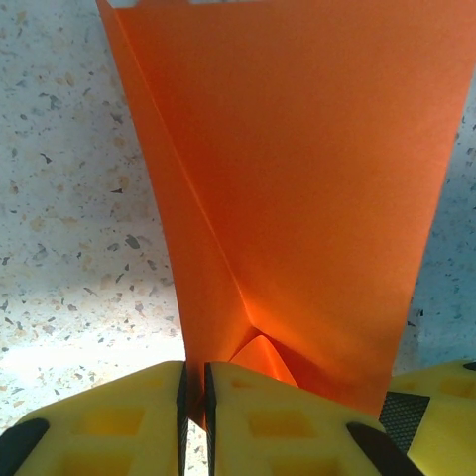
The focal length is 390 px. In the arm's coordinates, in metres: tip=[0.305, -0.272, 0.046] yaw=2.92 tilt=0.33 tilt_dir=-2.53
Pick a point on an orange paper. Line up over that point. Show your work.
Orange paper: pixel (297, 121)
Spot straight below the gripper: (191, 364)
Offset right in the picture: about 0.038 m
Offset up in the picture: about 0.063 m
Picture right, in the arm's axes = (cos(yaw), sin(yaw)) = (cos(2.92), sin(2.92)) = (-0.976, 0.220)
Picture up, in the arm's axes = (-sin(yaw), cos(yaw)) = (-0.220, -0.976)
Move = offset right * picture right + offset up * picture up = 0.038 * (-0.976, 0.220) + 0.063 * (-0.220, -0.976) = (-0.051, -0.053) m
New position = tip + move = (0.305, -0.272) + (-0.051, -0.053) = (0.254, -0.325) m
Length of the move = sqrt((-0.051)^2 + (-0.053)^2) = 0.074 m
Lined up before moving (within 0.02 m)? 0.074 >= 0.02, so no
